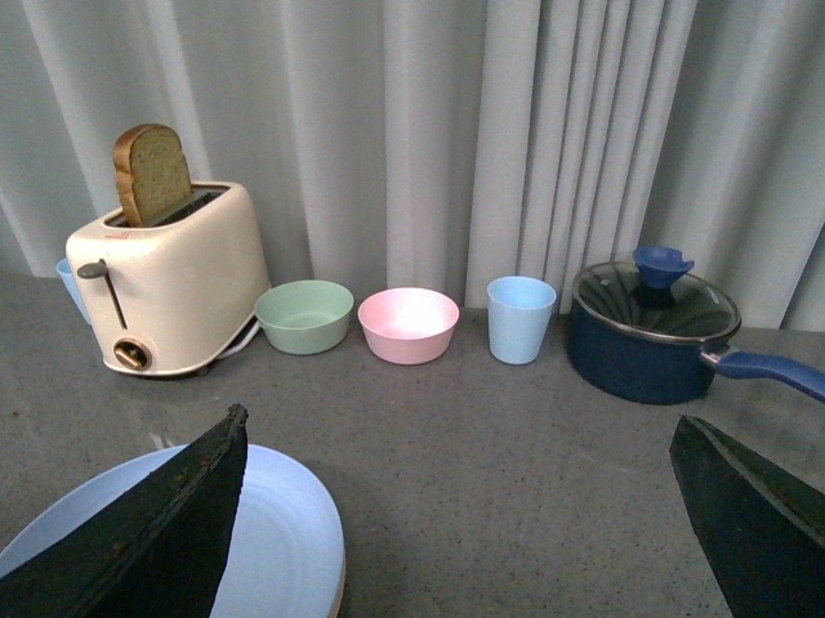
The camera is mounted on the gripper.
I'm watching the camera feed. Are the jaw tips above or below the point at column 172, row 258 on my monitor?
below
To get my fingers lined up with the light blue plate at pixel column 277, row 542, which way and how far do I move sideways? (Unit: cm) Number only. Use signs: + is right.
-10.6
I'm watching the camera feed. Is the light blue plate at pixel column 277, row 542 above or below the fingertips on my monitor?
below
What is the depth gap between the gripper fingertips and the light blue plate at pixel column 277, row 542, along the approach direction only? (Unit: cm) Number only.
16.0
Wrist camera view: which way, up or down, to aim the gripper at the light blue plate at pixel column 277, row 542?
down
